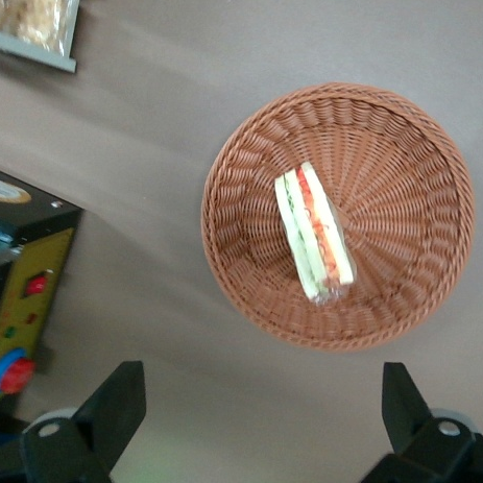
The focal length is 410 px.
Say right or left: where are the gripper jaws relative to the basket located at 419,170 in the photo? Format: JSON
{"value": "left"}
The sandwich located at 315,238 is where the basket located at 419,170 has to end up. Which way does it move, left or right? Format: JSON
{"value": "left"}
